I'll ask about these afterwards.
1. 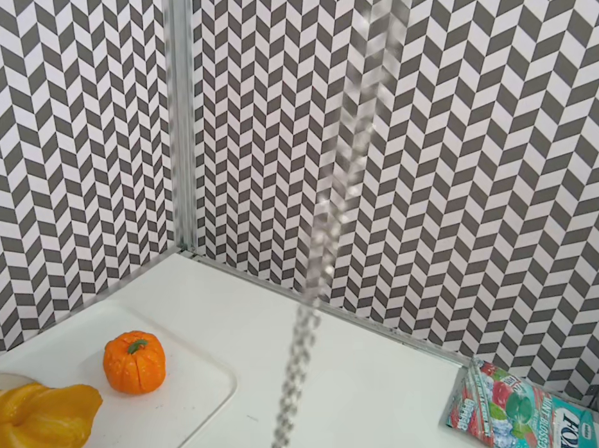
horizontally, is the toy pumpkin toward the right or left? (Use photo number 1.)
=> left
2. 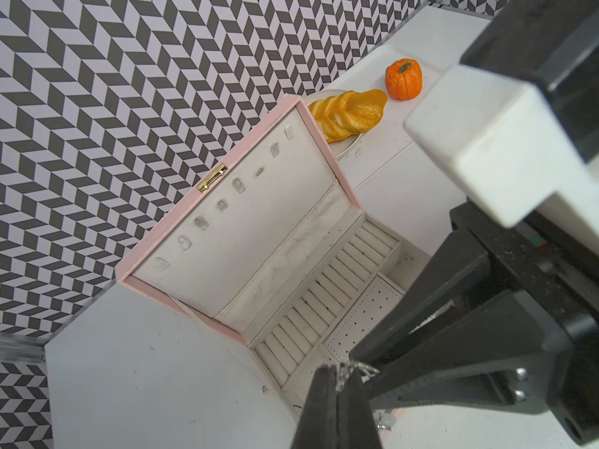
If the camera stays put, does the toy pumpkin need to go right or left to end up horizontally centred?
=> left
